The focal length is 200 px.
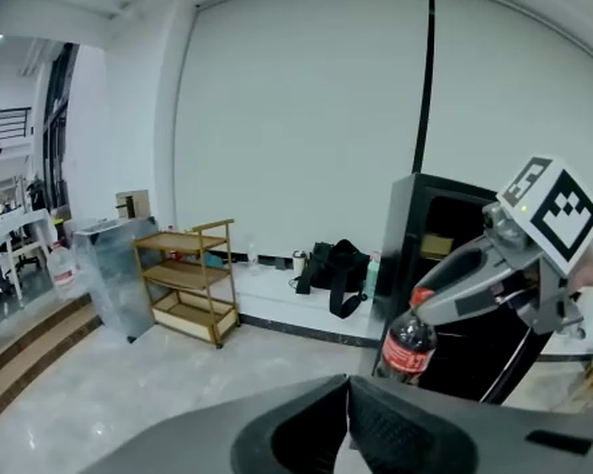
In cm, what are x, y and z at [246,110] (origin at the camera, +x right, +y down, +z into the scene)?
(-37.4, -88.5, 137.6)

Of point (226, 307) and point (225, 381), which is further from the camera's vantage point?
point (226, 307)

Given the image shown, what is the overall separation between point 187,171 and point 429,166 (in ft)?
5.813

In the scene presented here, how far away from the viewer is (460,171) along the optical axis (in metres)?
0.945

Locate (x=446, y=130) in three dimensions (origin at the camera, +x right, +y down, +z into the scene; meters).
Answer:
(0.818, -0.674, 0.933)

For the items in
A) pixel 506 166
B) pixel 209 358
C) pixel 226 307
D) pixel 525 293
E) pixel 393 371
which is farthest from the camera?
pixel 226 307

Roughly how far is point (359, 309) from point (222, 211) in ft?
4.091

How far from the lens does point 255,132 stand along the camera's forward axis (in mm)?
1384

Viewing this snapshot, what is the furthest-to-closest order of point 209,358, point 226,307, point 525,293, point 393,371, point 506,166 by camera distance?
point 226,307, point 209,358, point 506,166, point 393,371, point 525,293

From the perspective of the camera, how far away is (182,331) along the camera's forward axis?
4.574 ft

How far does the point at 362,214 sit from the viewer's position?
1240 millimetres

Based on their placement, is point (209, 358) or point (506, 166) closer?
point (506, 166)

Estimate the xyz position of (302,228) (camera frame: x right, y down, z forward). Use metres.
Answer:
(0.040, -0.056, 1.408)

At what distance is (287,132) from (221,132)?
1.755 feet

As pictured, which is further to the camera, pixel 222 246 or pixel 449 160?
pixel 222 246

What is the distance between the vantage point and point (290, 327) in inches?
54.57

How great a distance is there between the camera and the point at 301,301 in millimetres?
1287

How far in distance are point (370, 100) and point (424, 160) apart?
0.483 meters

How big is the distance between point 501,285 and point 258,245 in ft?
4.986

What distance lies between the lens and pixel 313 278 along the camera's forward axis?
1169 mm

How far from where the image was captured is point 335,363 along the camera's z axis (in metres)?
1.097

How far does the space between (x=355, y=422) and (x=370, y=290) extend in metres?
1.147

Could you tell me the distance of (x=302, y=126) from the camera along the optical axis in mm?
1263
